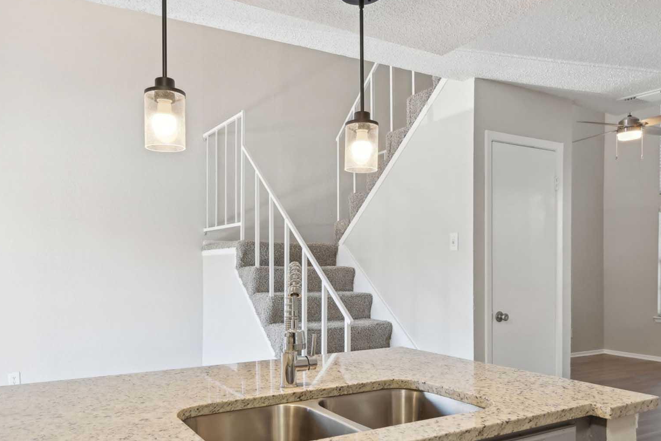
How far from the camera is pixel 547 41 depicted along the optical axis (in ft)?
9.72

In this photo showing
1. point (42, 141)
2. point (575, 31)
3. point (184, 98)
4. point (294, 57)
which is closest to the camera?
point (184, 98)

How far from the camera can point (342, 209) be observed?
5527 millimetres

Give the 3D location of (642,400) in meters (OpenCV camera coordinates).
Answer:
(0.87, 0.50, 1.51)

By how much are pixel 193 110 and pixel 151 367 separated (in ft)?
7.38

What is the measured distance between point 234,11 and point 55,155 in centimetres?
243

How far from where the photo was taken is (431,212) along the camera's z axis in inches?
152

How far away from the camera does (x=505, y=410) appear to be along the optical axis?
1.36 metres

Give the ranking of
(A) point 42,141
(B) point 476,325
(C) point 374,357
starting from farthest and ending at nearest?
(A) point 42,141 → (B) point 476,325 → (C) point 374,357

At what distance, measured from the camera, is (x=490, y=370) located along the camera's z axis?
1871 mm

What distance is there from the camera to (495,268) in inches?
143

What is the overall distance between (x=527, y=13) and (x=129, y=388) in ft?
7.35

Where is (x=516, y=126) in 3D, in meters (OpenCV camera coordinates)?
(1.27, -0.63, 3.83)

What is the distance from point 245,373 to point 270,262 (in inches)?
69.1

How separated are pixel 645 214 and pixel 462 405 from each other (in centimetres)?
725

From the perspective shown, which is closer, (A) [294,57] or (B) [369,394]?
(B) [369,394]

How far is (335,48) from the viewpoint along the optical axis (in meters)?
2.99

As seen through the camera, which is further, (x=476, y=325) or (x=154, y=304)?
(x=154, y=304)

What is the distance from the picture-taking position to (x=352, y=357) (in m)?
2.06

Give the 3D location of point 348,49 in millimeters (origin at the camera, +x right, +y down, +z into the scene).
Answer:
(92, -900, 2978)

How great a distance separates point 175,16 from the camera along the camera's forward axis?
261cm

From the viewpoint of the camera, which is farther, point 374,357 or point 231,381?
point 374,357

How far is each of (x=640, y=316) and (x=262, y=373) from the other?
24.2ft
